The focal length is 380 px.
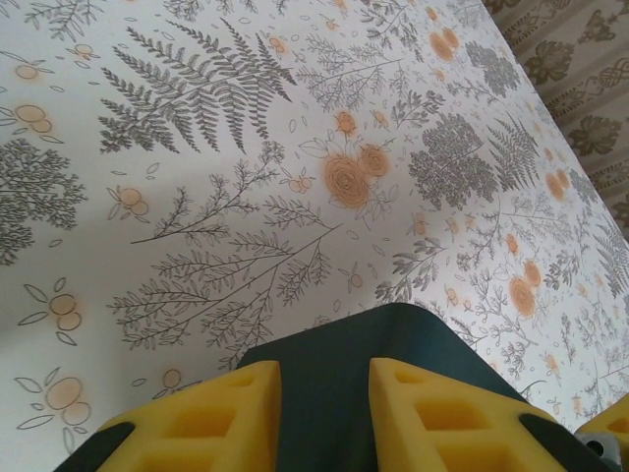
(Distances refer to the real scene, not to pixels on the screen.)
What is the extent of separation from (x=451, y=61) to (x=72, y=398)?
494 mm

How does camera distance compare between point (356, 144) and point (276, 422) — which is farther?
point (356, 144)

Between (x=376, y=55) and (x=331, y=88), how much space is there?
9.1 centimetres

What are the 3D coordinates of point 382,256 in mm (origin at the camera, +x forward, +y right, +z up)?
(287, 49, -15)

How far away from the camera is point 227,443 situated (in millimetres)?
58

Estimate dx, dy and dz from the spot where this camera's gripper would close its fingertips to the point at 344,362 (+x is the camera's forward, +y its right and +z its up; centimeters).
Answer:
(1.6, 0.6, -0.2)

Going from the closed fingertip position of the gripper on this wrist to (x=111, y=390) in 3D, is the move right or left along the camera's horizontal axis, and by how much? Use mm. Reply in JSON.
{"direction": "left", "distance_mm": 93}

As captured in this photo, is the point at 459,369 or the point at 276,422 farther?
the point at 459,369

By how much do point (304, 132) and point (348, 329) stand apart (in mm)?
198

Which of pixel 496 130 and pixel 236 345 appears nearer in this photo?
pixel 236 345

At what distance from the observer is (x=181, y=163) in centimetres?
22.2

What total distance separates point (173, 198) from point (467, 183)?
293 millimetres

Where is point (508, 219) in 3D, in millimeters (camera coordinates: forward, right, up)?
(409, 205, 18)

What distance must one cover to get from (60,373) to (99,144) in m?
0.11

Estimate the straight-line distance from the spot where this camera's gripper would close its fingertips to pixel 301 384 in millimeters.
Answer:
22

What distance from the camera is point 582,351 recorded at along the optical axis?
1.317ft

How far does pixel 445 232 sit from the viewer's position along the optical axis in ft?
1.11

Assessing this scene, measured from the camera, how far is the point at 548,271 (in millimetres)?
420

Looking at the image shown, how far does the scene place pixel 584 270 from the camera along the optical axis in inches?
18.48

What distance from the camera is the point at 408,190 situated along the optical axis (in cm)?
33.0

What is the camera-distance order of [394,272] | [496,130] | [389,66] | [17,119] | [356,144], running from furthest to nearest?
[496,130]
[389,66]
[356,144]
[394,272]
[17,119]

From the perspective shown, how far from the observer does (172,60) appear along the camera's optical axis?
0.797 ft

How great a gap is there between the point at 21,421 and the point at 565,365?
0.43m

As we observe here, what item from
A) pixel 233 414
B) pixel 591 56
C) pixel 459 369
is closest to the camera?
pixel 233 414

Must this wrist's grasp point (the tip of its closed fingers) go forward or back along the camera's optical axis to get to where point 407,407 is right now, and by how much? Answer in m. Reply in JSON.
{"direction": "back", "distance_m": 0.027}

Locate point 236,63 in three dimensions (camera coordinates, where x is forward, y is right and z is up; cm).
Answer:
(27.2, -5.8, 12.4)

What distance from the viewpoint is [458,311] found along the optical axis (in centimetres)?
31.3
